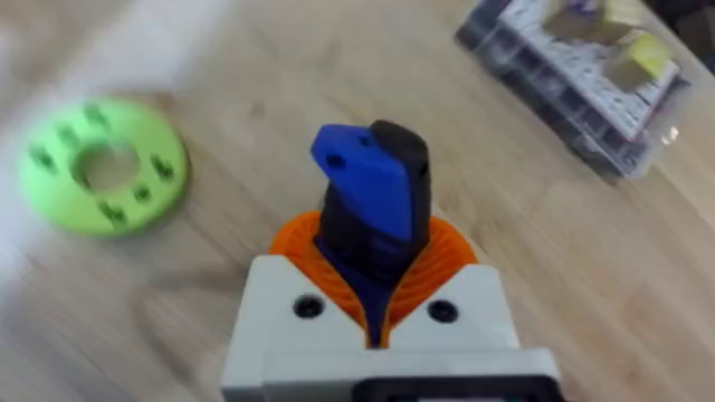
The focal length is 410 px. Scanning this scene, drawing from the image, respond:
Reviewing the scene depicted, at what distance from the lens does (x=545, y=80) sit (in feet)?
1.077

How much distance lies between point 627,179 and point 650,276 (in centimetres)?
8.9

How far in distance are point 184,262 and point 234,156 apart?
7.7cm

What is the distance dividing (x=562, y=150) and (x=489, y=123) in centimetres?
7.3

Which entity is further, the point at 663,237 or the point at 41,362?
the point at 663,237

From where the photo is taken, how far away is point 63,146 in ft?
0.789

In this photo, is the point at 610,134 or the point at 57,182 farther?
the point at 610,134

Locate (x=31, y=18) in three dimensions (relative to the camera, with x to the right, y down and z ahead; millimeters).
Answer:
(-215, -115, 265)

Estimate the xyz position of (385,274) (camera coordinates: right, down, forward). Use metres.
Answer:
(0.009, 0.030, 0.154)

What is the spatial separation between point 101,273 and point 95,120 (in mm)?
94

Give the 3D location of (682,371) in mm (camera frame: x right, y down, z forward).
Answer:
(286, 158, 365)

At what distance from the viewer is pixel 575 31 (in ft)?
1.056

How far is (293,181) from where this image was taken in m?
0.291

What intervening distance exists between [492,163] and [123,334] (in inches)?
11.40

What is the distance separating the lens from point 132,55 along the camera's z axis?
27.7cm

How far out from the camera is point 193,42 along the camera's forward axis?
0.946 feet

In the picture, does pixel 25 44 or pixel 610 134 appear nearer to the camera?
pixel 25 44

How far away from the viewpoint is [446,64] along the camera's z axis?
0.338 meters

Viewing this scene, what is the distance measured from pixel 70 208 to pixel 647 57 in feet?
1.346

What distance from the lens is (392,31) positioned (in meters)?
0.330

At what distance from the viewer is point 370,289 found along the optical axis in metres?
0.156
